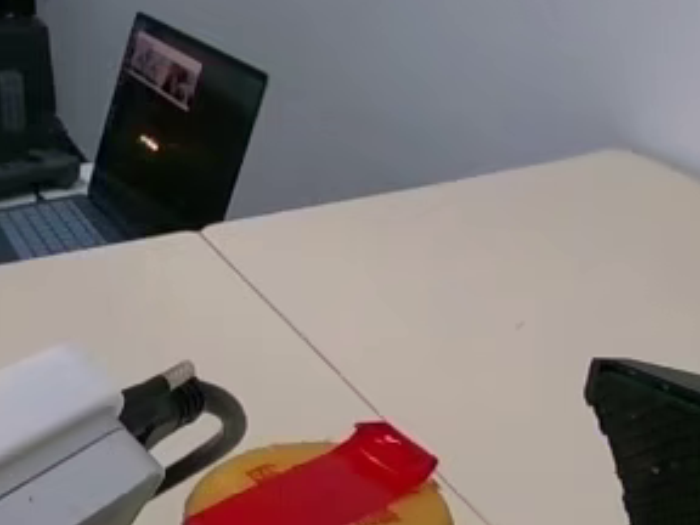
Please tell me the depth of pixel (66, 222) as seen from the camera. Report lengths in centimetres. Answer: ~93.0 cm.
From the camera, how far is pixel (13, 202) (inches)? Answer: ~37.6 in.
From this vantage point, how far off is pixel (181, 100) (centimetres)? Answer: ~97.4 cm.
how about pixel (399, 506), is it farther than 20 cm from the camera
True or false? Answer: False.
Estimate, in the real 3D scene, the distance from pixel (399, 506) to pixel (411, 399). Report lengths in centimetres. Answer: ~41.7 cm.
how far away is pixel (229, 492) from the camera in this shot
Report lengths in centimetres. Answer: ~9.7 cm.
